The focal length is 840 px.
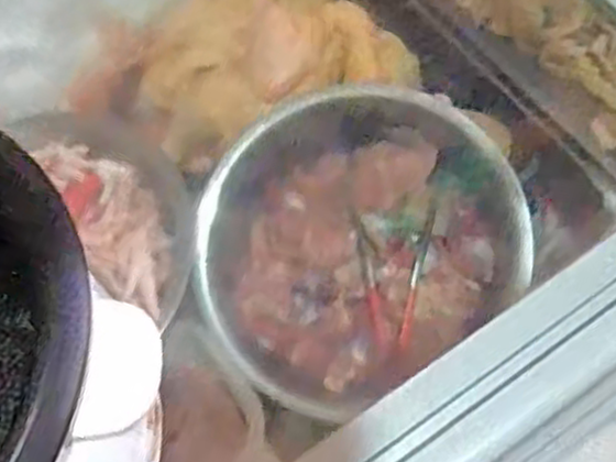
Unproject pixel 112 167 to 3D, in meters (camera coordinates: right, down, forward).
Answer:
(-0.208, -0.067, 0.903)

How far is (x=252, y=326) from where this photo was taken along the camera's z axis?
891mm

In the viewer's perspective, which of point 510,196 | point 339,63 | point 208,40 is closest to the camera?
point 510,196

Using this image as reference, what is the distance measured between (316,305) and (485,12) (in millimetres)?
380

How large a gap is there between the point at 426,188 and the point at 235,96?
0.798 feet

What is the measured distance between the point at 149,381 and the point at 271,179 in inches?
19.72

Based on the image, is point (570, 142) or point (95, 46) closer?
point (570, 142)

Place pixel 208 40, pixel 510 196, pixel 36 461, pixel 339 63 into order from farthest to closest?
pixel 208 40, pixel 339 63, pixel 510 196, pixel 36 461

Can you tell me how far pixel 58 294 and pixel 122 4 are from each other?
34.41 inches

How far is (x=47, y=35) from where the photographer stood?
1.18 m

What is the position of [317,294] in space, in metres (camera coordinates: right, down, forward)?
(0.010, 0.066, 0.882)

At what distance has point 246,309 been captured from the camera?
0.90 m

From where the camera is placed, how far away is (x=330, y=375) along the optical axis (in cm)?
86.5

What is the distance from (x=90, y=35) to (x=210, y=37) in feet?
0.64

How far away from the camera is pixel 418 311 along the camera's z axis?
2.893 feet

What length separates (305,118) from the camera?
2.951ft

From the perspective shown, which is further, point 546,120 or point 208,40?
point 208,40

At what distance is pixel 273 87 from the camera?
94.7 cm

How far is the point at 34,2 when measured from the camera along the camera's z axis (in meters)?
1.15

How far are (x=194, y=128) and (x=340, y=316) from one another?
281 mm

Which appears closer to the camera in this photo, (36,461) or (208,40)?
(36,461)

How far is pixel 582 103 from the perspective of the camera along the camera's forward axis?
0.90 metres

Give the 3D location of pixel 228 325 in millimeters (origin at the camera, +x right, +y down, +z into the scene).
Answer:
(-85, 100, 903)
